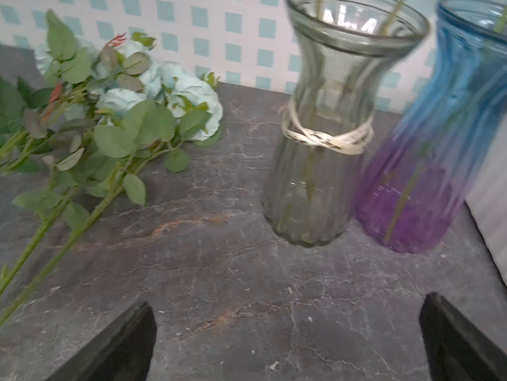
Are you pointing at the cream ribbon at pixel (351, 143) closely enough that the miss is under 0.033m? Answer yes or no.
No
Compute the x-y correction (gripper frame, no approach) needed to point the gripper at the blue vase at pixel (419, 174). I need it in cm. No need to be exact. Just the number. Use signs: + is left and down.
(-13, 4)
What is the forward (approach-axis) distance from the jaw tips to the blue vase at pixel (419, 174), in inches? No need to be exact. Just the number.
7
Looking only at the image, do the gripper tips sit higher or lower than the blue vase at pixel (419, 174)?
Lower
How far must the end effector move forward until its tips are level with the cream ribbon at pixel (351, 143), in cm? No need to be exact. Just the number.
15
